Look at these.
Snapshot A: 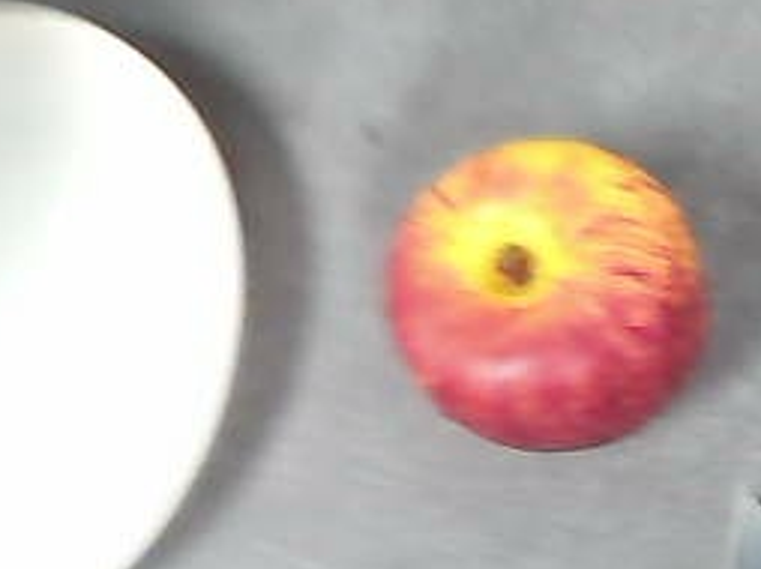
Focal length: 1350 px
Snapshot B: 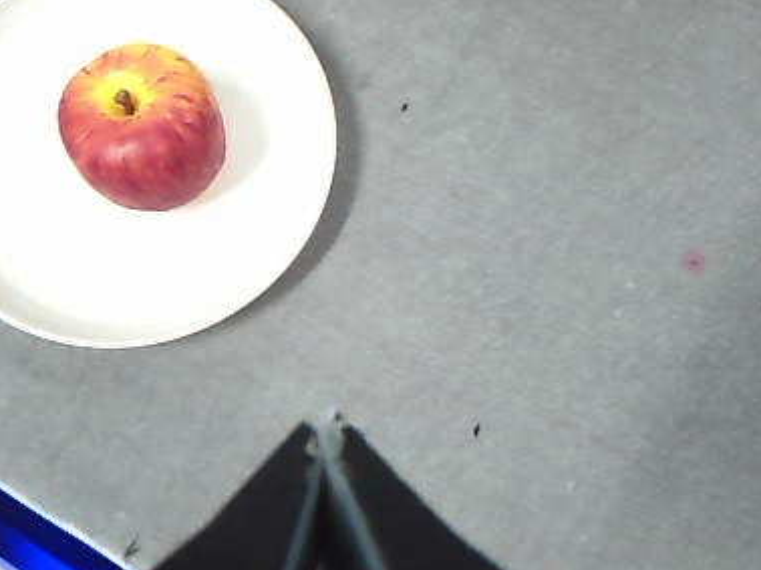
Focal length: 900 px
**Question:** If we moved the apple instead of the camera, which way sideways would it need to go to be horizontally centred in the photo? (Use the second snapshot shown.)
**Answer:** right

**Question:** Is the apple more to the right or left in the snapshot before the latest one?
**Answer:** right

